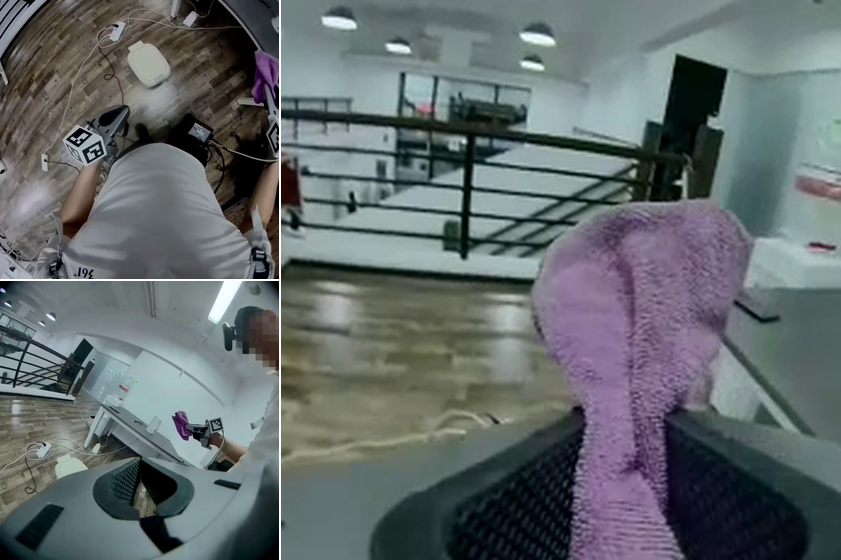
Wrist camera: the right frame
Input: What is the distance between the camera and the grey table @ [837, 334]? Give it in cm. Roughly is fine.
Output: 79 cm
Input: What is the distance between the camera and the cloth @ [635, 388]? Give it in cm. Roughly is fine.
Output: 11 cm
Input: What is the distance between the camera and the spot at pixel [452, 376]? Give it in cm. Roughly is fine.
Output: 168 cm
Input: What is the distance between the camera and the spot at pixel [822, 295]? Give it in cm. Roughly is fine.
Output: 102 cm
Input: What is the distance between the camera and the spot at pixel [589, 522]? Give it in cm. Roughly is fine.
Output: 11 cm
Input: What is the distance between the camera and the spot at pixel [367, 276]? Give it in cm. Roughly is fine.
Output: 239 cm
